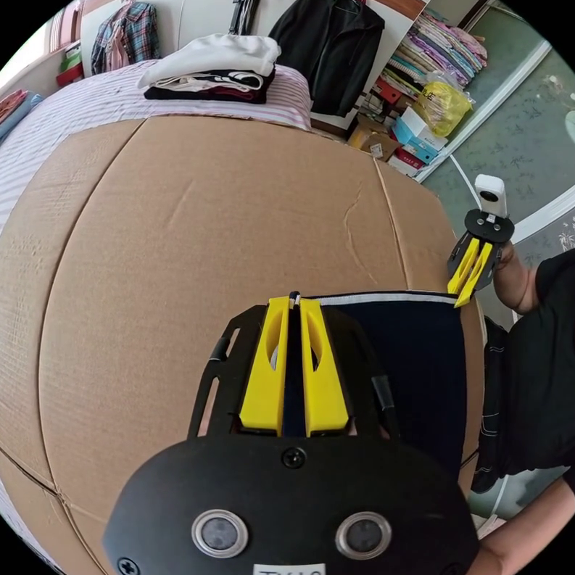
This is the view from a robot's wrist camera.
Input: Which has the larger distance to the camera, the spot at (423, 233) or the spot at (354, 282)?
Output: The spot at (423, 233) is further away.
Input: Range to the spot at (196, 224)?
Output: Close to 371 millimetres.
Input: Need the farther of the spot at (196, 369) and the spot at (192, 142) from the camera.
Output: I think the spot at (192, 142).
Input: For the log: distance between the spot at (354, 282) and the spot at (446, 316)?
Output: I'd say 294 millimetres.
